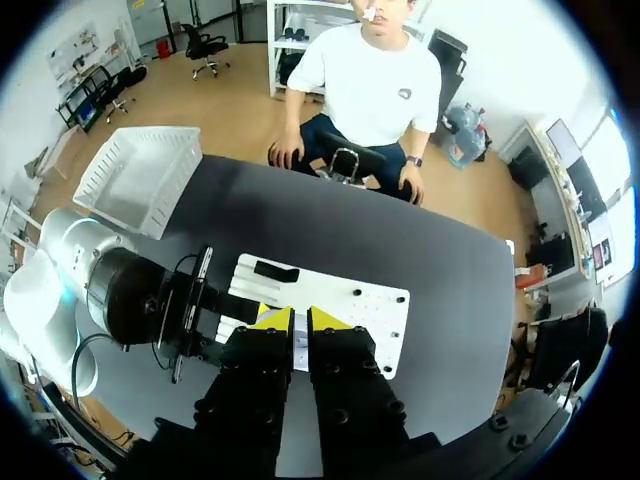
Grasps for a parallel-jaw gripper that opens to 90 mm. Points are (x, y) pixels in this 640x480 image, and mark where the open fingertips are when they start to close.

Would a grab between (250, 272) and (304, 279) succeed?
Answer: Yes

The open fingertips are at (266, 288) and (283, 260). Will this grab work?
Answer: No

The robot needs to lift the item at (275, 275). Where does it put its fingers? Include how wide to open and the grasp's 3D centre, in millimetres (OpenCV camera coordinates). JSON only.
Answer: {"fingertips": [[252, 269], [302, 279]], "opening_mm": 80, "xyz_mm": [-48, 65, 323]}

